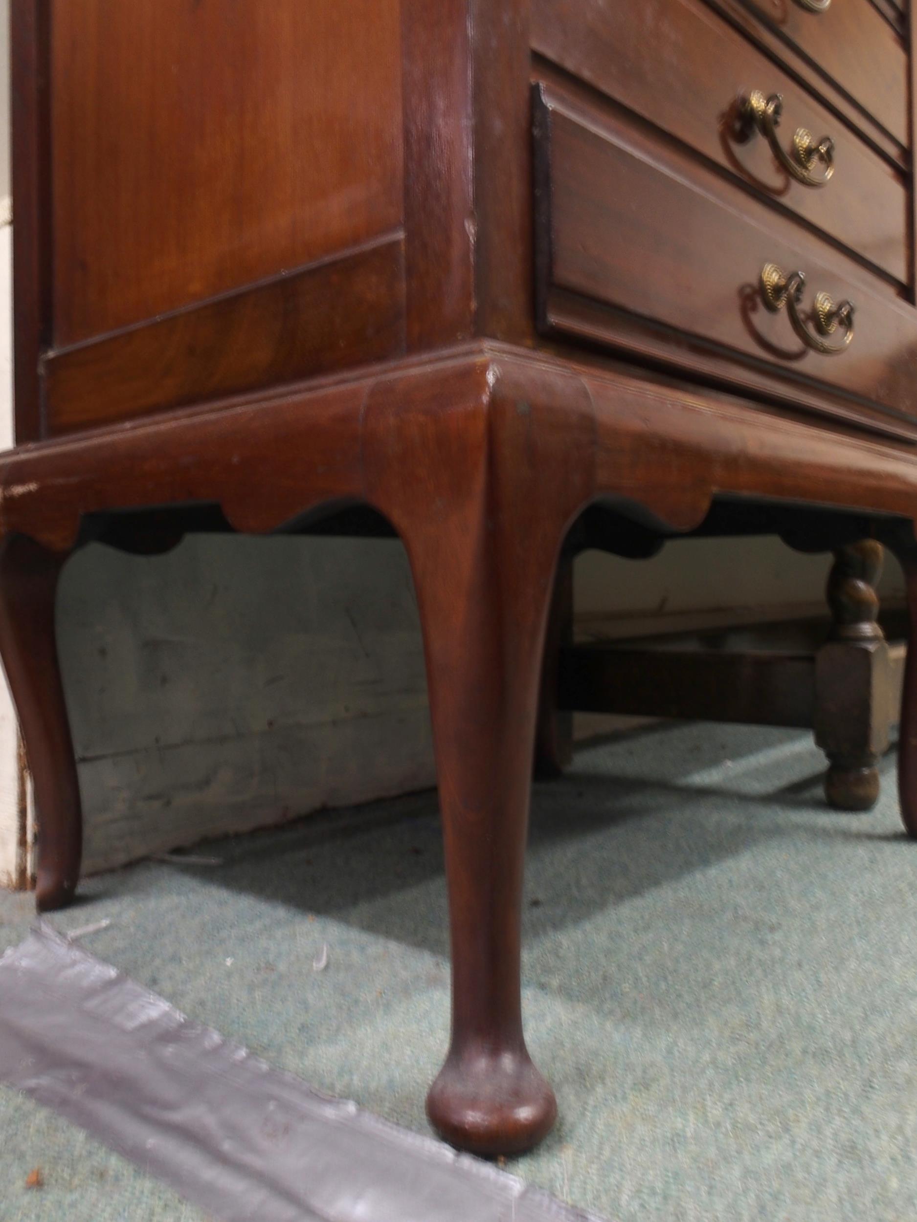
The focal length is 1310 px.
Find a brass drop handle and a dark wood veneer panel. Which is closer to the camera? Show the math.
Brass drop handle: at (801, 140), depth ≈ 84.8 cm
Dark wood veneer panel: at (236, 341), depth ≈ 74.0 cm
Compare the depths: 74.0 < 84.8
Closer: dark wood veneer panel
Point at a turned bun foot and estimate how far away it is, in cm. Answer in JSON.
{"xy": [492, 1103], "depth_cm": 60.0}
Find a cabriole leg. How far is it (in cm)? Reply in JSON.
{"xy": [487, 827], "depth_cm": 60.8}
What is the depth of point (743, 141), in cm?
79.8
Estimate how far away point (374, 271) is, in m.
0.67
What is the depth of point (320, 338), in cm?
69.4
